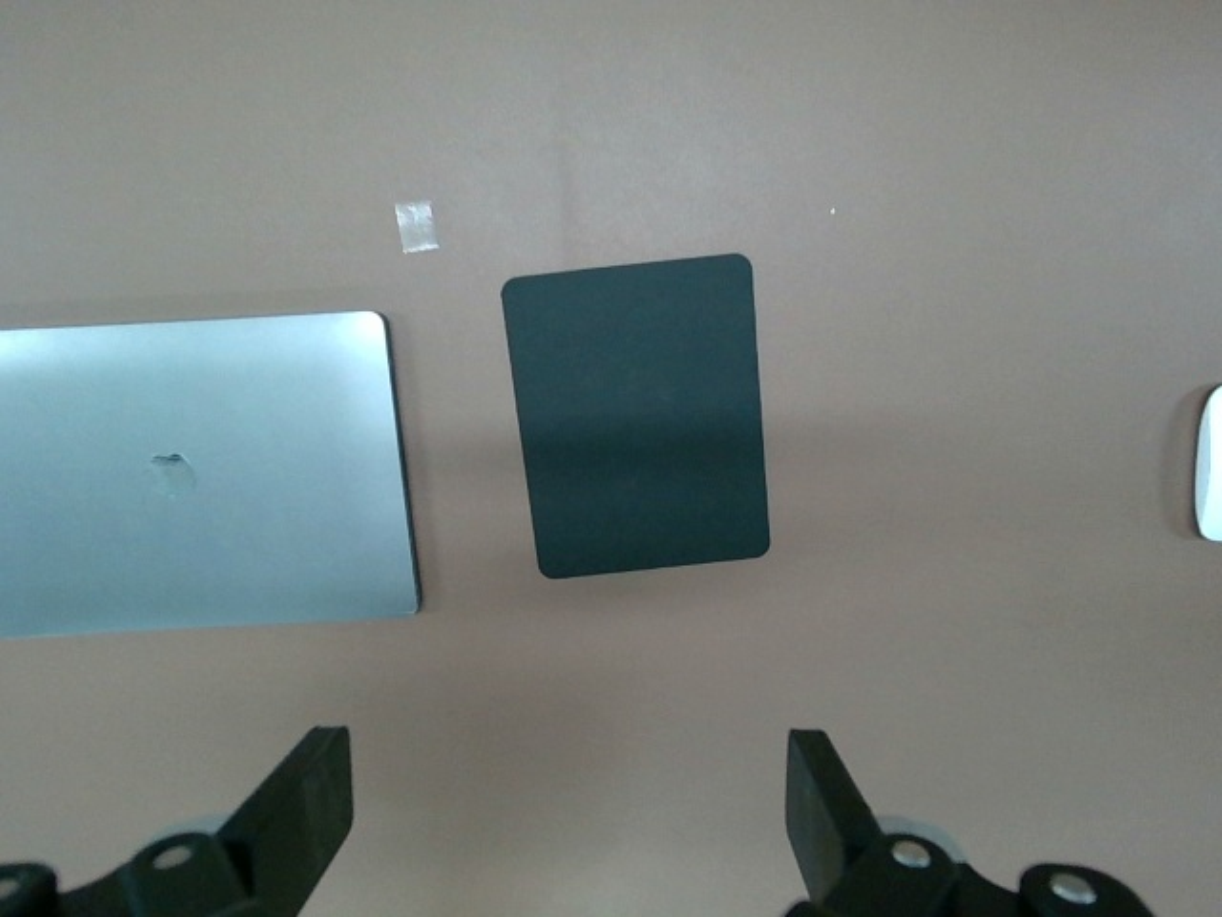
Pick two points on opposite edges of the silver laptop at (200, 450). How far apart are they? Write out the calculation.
Actual span ≈ 21.0 cm
Opposite edges: (194, 322), (210, 626)
Apparent span = √((210 - 194)² + (626 - 322)²) = 304 px
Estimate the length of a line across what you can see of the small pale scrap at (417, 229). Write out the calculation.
Actual span ≈ 3.0 cm
Opposite edges: (412, 202), (421, 251)
Apparent span = √((421 - 412)² + (251 - 202)²) = 50 px
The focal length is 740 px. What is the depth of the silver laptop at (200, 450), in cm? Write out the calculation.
Depth = focal length × actual span / apparent span = 740 × 21.0 / 304 = 51.1 cm
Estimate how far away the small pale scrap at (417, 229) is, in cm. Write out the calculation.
Depth = focal length × actual span / apparent span = 740 × 3.0 / 50 = 44.4 cm
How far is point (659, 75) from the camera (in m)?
0.448
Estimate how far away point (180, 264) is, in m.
0.470
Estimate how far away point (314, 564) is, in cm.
50.8
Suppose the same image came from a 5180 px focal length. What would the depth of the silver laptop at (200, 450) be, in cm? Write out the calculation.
Depth = focal length × actual span / apparent span = 5180 × 21.0 / 304 = 357.8 cm
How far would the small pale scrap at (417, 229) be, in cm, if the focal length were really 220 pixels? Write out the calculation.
Depth = focal length × actual span / apparent span = 220 × 3.0 / 50 = 13.2 cm
